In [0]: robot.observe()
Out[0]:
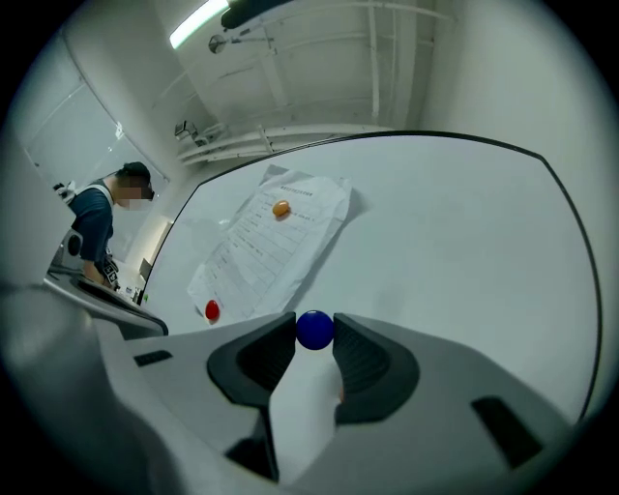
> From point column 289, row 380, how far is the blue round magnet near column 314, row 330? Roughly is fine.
About 0.08 meters apart.
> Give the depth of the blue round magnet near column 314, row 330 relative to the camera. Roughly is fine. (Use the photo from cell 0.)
Maybe 0.10 meters.
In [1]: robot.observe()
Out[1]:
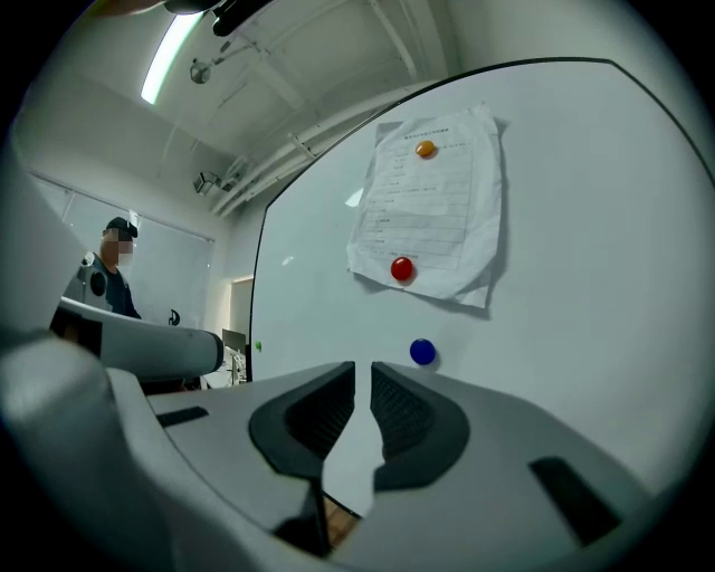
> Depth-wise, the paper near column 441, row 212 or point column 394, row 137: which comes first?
The paper near column 441, row 212 is the nearer one.
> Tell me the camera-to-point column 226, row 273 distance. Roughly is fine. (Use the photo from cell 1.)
Around 2.40 meters.
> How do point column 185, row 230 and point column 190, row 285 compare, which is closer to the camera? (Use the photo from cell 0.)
Point column 190, row 285 is the nearer one.
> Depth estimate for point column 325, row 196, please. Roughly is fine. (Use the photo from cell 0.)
That's 0.20 meters.
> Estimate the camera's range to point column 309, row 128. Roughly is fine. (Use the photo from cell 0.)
About 1.21 meters from the camera.
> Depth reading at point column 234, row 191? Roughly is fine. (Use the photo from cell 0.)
0.35 meters or so.
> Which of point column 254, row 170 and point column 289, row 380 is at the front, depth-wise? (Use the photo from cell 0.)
Point column 289, row 380.
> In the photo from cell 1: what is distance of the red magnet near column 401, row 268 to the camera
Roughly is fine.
That's 0.21 meters.
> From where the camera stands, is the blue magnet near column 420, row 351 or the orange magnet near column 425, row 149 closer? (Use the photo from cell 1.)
Closer: the blue magnet
